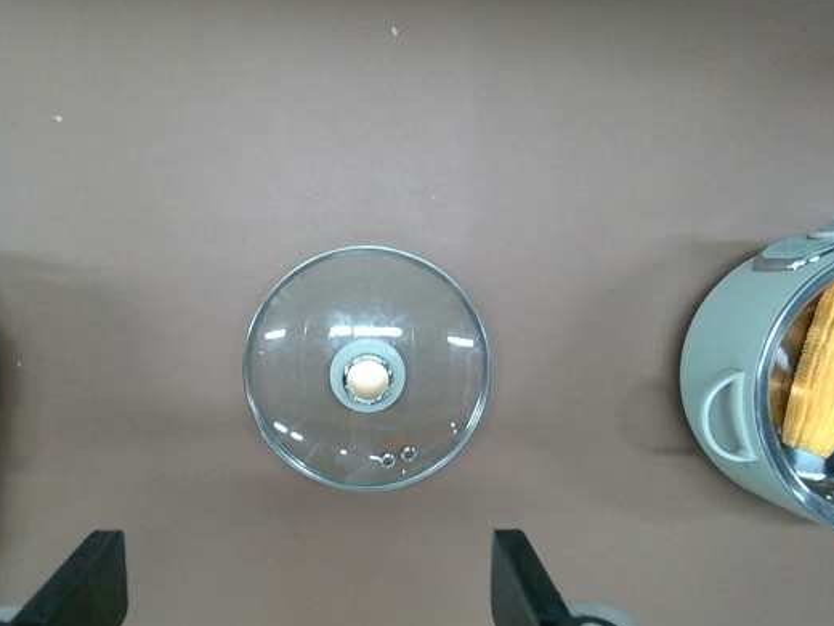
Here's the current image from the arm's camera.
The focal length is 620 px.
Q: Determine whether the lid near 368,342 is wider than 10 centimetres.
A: Yes
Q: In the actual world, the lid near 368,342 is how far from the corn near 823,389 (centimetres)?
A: 37.7 centimetres
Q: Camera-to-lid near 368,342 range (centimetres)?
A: 58.9 centimetres
